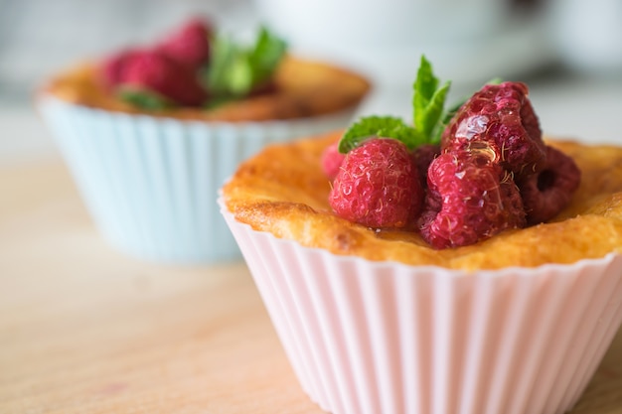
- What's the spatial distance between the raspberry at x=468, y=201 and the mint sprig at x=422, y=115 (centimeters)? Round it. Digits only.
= 3
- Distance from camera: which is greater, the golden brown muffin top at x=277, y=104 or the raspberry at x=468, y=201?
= golden brown muffin top
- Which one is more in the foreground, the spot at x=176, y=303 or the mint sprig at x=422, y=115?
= mint sprig at x=422, y=115
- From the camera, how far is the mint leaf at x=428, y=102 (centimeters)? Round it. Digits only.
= 22
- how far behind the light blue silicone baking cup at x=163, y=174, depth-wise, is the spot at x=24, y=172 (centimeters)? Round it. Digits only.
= 6
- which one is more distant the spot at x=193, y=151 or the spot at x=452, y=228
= spot at x=193, y=151
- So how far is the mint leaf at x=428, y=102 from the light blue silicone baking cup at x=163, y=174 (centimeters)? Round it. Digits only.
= 8
